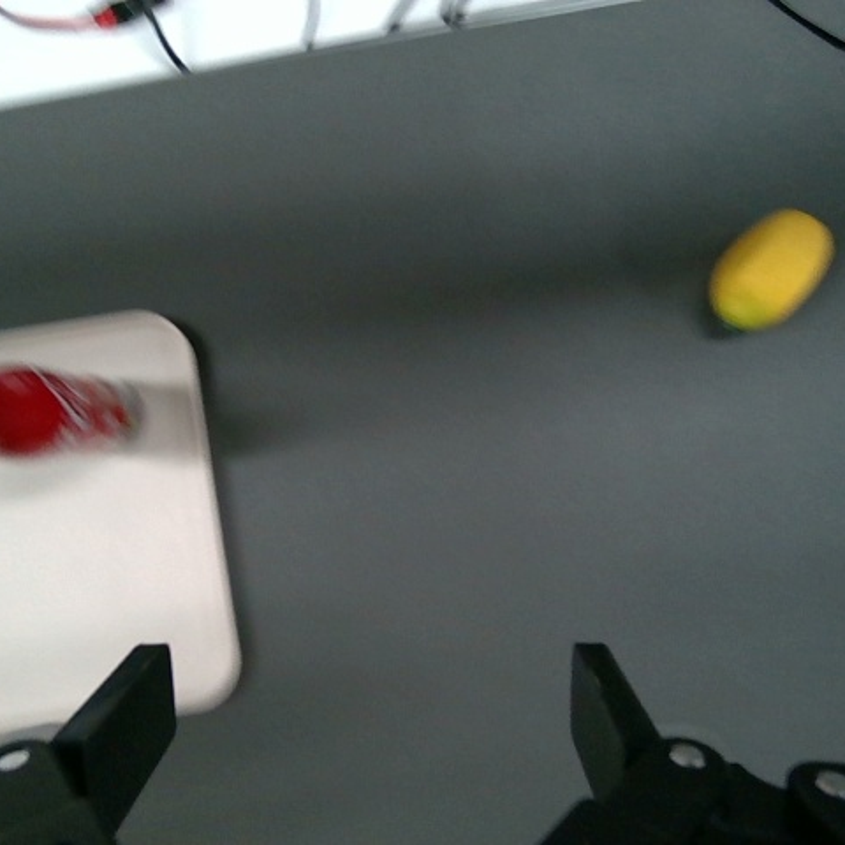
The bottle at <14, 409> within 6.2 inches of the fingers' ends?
No.
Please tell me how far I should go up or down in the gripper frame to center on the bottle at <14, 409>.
Up 1.5 inches.
